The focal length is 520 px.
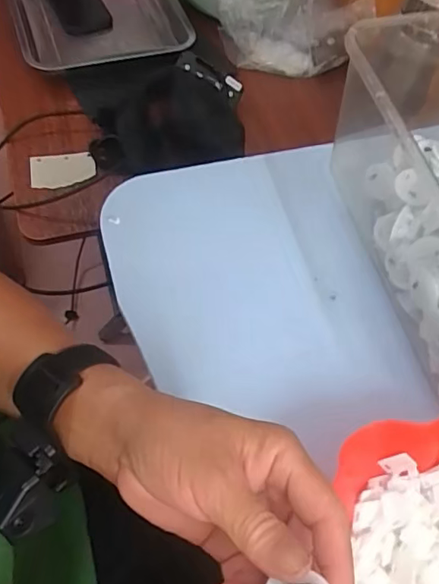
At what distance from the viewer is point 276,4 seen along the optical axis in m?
0.773

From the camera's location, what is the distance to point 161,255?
0.459 m

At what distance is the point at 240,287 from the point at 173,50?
48.0cm

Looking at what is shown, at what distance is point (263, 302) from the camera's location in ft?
1.476

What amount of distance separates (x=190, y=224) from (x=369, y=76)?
19.3 cm

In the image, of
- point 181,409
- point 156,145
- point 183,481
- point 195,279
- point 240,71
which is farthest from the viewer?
point 240,71

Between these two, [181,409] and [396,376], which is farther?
[396,376]

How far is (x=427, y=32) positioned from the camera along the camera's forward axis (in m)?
0.598

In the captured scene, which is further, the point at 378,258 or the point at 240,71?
the point at 240,71

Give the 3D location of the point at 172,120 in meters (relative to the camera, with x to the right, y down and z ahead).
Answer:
(-0.062, -0.224, 0.670)

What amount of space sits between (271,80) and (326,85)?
8.6 centimetres

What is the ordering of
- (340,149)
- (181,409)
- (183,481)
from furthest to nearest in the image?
(340,149)
(181,409)
(183,481)

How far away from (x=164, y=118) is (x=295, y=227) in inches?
11.81

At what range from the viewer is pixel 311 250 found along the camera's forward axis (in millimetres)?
457

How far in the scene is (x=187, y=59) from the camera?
2.368 feet

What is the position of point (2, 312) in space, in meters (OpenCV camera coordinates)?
(-0.133, 0.013, 0.319)

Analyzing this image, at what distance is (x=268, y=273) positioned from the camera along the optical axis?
457 millimetres

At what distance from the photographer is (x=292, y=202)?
0.472 meters

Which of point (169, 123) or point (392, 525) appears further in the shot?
point (169, 123)

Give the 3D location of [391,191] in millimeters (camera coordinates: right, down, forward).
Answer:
(154, -90, 466)

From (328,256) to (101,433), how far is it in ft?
0.862

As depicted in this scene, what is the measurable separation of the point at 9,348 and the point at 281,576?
19.3 centimetres

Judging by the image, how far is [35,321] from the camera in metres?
0.320
